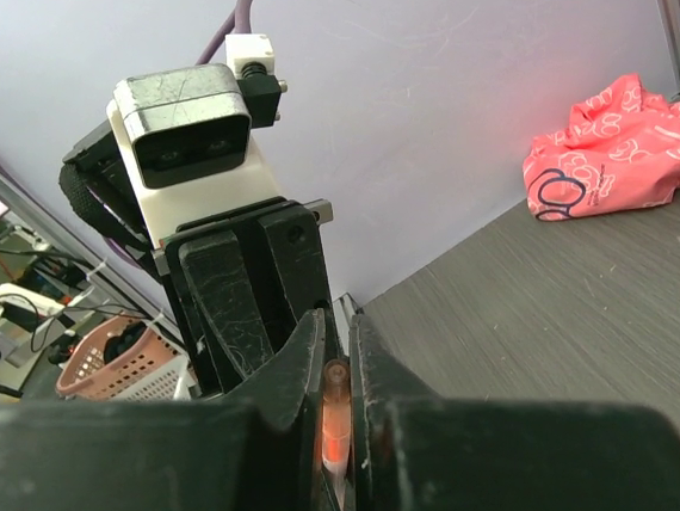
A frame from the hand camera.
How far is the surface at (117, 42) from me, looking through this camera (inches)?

25.5 inches.

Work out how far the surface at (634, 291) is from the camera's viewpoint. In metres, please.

0.554 metres.

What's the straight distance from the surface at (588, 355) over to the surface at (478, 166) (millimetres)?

412 millimetres.

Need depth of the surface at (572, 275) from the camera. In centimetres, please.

62.7 centimetres.

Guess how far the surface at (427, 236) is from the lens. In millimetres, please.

883 millimetres.

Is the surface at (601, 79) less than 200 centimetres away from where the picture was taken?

Yes.

